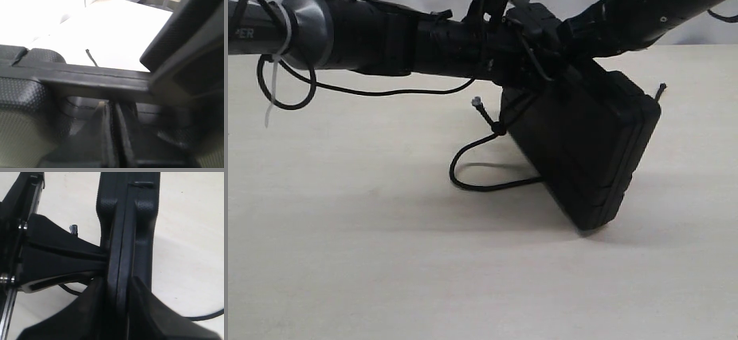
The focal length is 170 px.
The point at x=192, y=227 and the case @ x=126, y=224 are 276 mm apart.
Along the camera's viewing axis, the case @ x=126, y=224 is 142 mm out.
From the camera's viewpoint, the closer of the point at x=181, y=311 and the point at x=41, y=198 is the point at x=181, y=311.
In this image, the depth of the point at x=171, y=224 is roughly 372 mm.
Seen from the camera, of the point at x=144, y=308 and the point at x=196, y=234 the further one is the point at x=196, y=234.
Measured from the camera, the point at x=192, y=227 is 366 mm away.
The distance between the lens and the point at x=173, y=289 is 331 mm.
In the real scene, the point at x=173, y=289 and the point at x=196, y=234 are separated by 126 mm, point to point.
